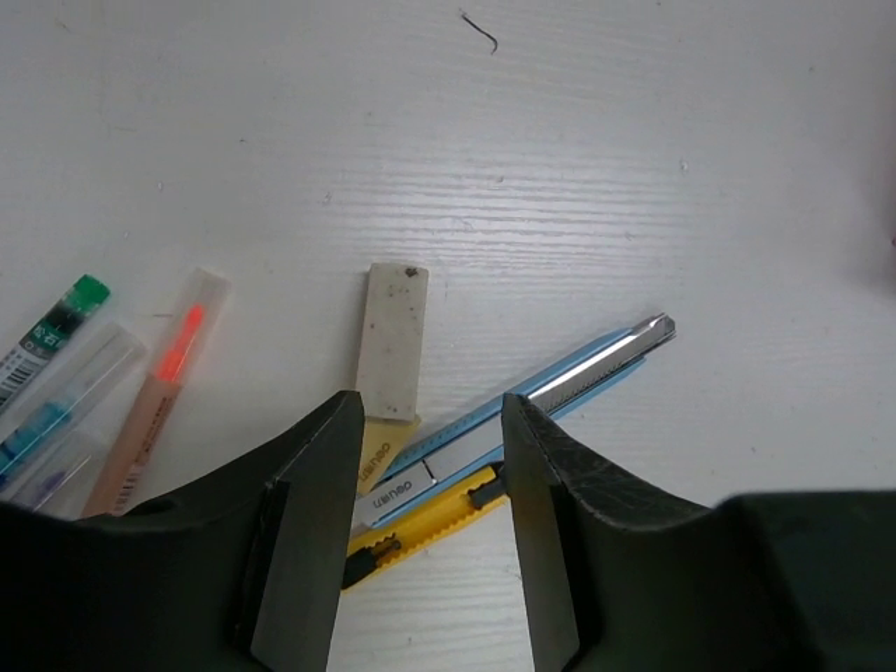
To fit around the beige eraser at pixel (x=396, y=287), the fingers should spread 1.9 centimetres.
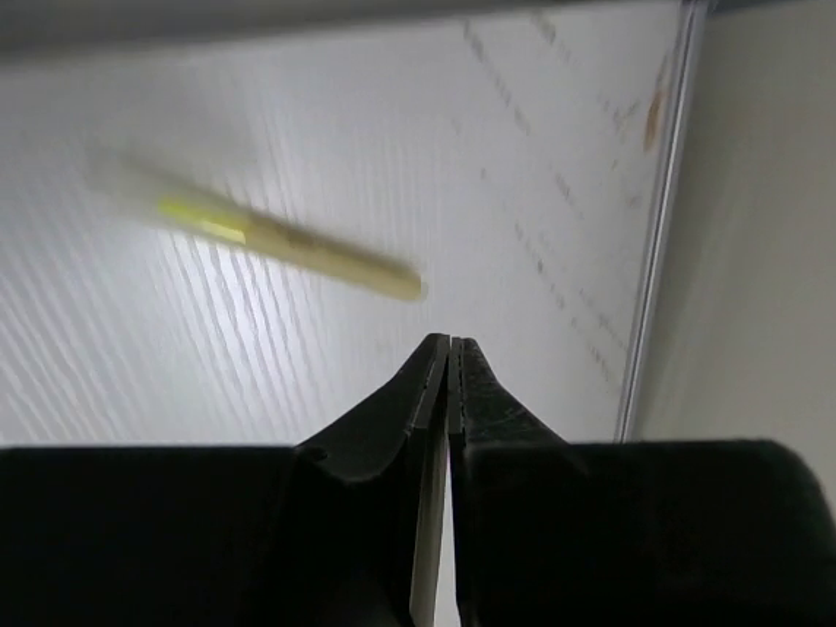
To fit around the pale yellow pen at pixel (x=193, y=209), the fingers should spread 1.2 centimetres.
